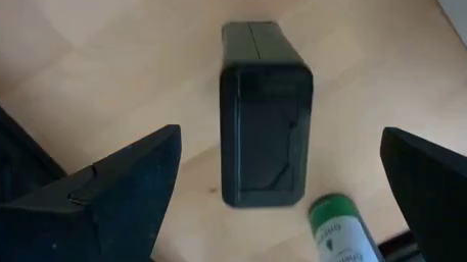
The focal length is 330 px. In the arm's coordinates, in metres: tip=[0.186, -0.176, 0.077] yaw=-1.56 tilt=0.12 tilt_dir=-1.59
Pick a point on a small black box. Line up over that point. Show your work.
Small black box: at (266, 110)
Where the gripper would land: (278, 137)
Error right in the image ≈ -0.004 m
Error up in the image ≈ 0.010 m
Image right, in the arm's axes = (cos(yaw), sin(yaw)) = (cos(-1.56), sin(-1.56)) = (0.011, -1.000)
Image up, in the arm's axes = (-sin(yaw), cos(yaw)) = (1.000, 0.011)
Move = error right × image right + error up × image up = -0.004 × (0.011, -1.000) + 0.010 × (1.000, 0.011) = (0.010, 0.004) m
Target = tip + move = (0.186, -0.176) + (0.010, 0.004) = (0.196, -0.172) m
Distance to move = √(0.010² + 0.004²) = 0.011 m
Already lined up (within 0.02 m)? 0.011 < 0.02, so yes
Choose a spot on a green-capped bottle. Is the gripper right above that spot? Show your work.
Green-capped bottle: at (338, 231)
Where the gripper would land: (278, 137)
Error right in the image ≈ 0.053 m
Error up in the image ≈ -0.103 m
Image right, in the arm's axes = (cos(yaw), sin(yaw)) = (cos(-1.56), sin(-1.56)) = (0.011, -1.000)
Image up, in the arm's axes = (-sin(yaw), cos(yaw)) = (1.000, 0.011)
Move = error right × image right + error up × image up = 0.053 × (0.011, -1.000) + (-0.103) × (1.000, 0.011) = (-0.102, -0.054) m
Target = tip + move = (0.186, -0.176) + (-0.102, -0.054) = (0.084, -0.230) m
Distance to move = √((-0.102)² + (-0.054)²) = 0.115 m
Lined up (within 0.02 m)? 0.115 ≥ 0.02, so no
